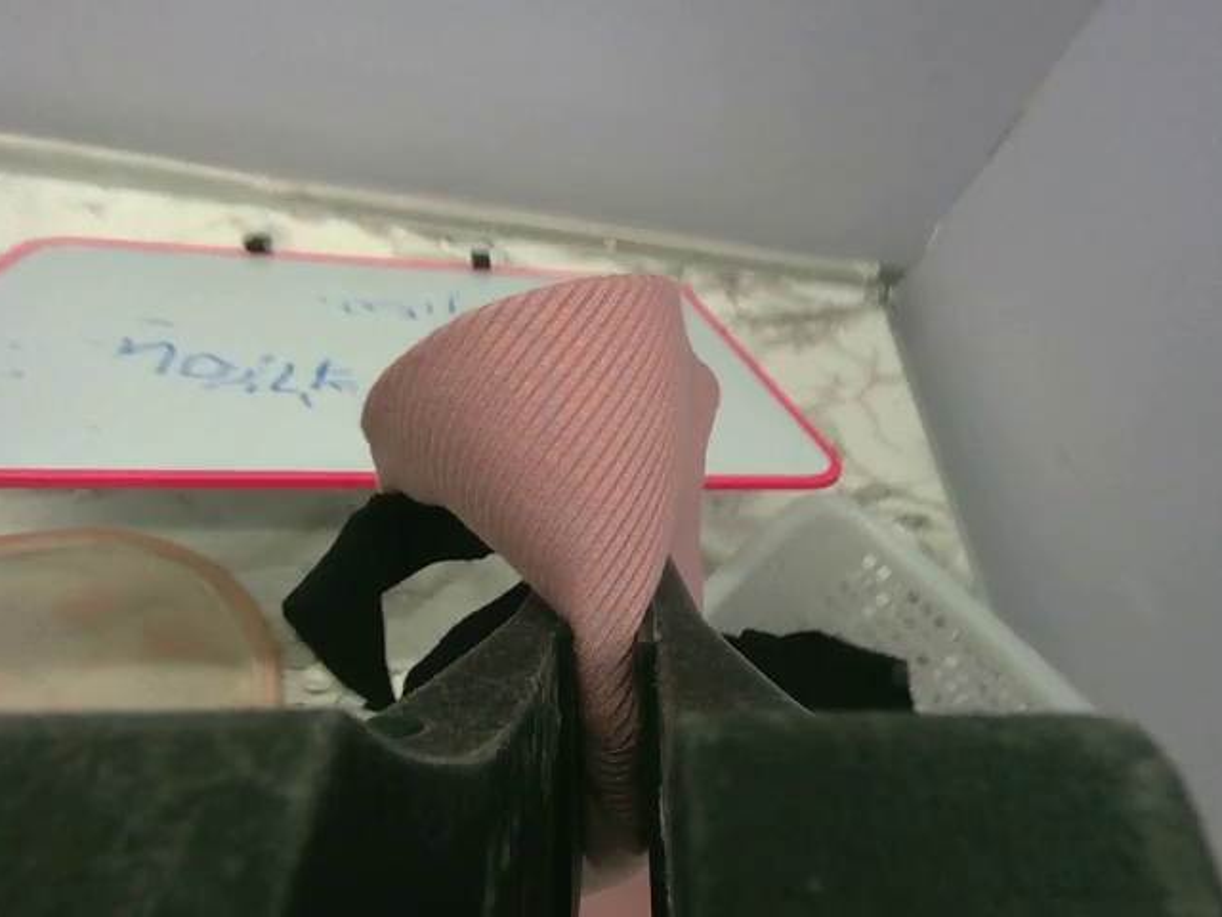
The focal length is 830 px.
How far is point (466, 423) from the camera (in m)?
0.113
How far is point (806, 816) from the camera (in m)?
0.032
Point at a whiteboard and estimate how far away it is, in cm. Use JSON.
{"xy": [121, 363], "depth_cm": 37.0}
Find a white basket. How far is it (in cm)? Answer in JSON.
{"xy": [835, 577], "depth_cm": 47.7}
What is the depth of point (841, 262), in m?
0.756
